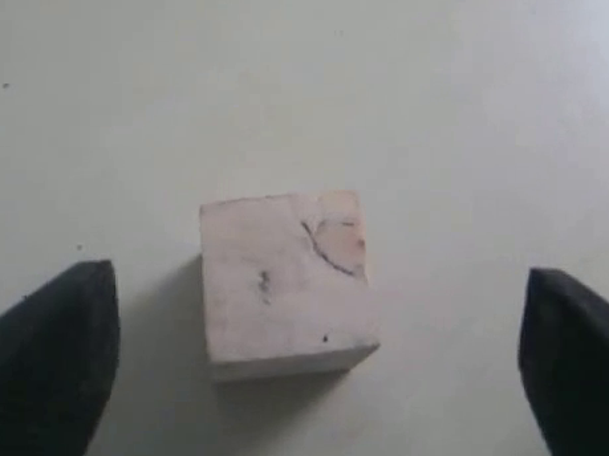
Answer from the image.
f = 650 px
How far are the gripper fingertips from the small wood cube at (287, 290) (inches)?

1.1

